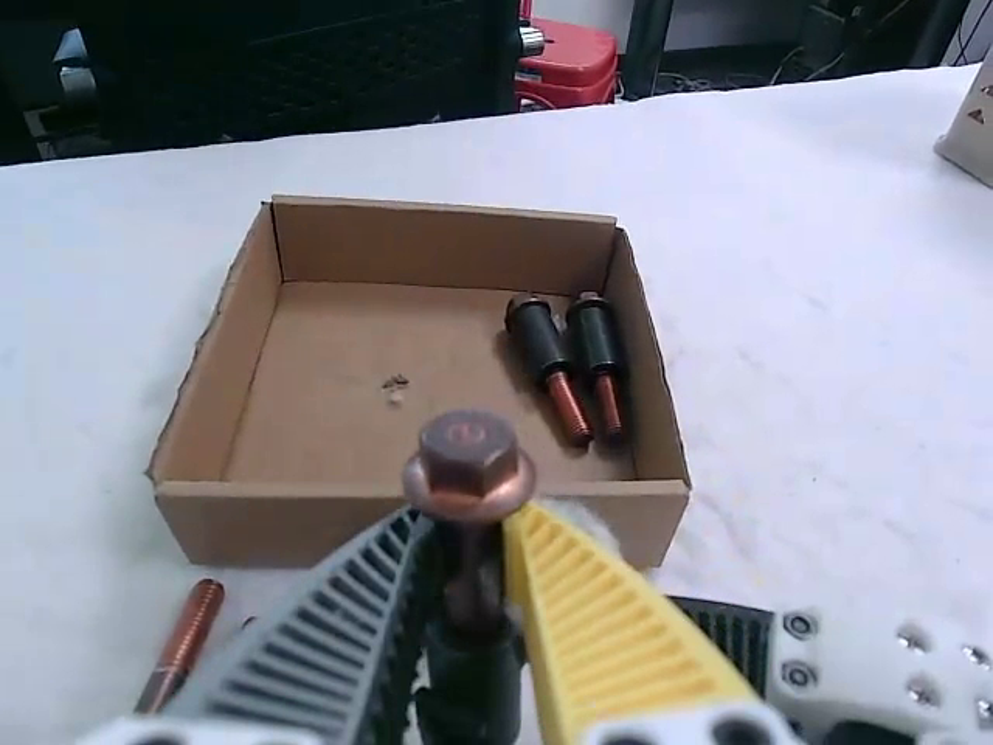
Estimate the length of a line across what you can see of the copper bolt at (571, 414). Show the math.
Actual size ≈ 3.5 cm
Edges: (554, 372), (584, 445)
Apparent size = √((584 − 554)² + (445 − 372)²) = 79 px
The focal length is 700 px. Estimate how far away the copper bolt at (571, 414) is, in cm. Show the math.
Distance from the camera = focal length × actual size / apparent size = 700 × 3.5 / 79 = 31.0 cm
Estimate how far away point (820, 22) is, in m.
1.67
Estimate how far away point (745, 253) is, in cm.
37.8
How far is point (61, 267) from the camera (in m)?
0.34
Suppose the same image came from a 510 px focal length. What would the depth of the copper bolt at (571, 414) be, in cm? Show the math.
Distance from the camera = focal length × actual size / apparent size = 510 × 3.5 / 79 = 22.6 cm
